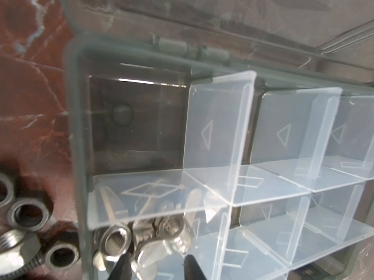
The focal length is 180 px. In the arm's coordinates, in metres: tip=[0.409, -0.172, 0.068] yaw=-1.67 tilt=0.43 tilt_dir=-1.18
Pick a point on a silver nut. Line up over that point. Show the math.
Silver nut: at (116, 242)
Going straight down, the gripper lands at: (147, 245)
Gap right in the picture: about -0.017 m
Gap up in the picture: about 0.003 m
Picture right, in the arm's axes = (cos(yaw), sin(yaw)) = (cos(-1.67), sin(-1.67)) = (-0.099, -0.995)
Picture up, in the arm's axes = (-sin(yaw), cos(yaw)) = (0.995, -0.099)
Move = gap right * picture right + gap up * picture up = -0.017 * (-0.099, -0.995) + 0.003 * (0.995, -0.099) = (0.005, 0.017) m
Goal = tip + move = (0.409, -0.172) + (0.005, 0.017) = (0.414, -0.155) m
Length of the move = sqrt(0.005^2 + 0.017^2) = 0.018 m
Lined up before moving (within 0.02 m)? 0.018 < 0.02, so yes
